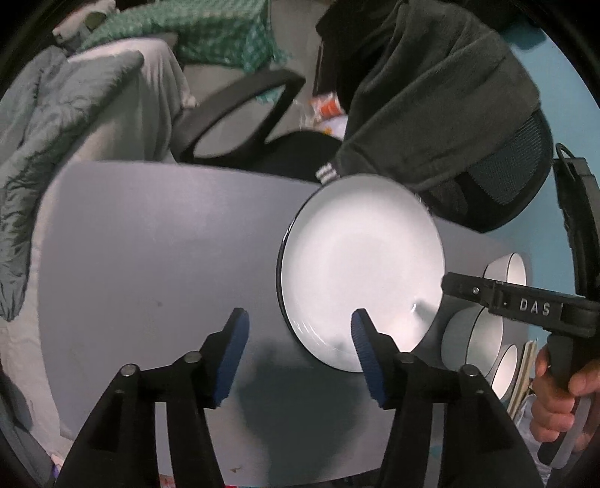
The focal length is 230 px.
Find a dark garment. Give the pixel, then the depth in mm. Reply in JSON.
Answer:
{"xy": [431, 94], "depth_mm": 270}

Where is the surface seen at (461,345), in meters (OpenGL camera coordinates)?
(0.193, -0.110, -0.207)

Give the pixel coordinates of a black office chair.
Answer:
[498,180]

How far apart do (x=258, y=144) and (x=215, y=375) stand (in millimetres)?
461

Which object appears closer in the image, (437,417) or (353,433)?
(353,433)

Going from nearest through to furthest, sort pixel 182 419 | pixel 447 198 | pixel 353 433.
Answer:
pixel 182 419, pixel 353 433, pixel 447 198

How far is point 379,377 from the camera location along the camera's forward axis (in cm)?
7.4

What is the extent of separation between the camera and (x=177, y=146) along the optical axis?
26.5cm

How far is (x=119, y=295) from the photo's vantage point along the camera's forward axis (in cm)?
16.8

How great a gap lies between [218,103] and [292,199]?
20.9cm

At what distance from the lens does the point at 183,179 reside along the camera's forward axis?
196 mm

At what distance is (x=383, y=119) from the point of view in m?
0.362

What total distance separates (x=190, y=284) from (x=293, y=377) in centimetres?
13.3

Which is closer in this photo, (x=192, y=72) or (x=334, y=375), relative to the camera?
(x=334, y=375)

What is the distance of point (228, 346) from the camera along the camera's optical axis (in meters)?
0.085

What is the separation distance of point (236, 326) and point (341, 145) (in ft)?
1.548

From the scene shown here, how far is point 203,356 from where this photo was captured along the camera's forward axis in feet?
0.257

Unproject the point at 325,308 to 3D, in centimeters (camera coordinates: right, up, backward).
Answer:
(2.3, -4.9, -19.7)

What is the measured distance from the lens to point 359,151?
1.477 feet

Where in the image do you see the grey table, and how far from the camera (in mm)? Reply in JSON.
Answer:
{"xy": [150, 262], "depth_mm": 180}
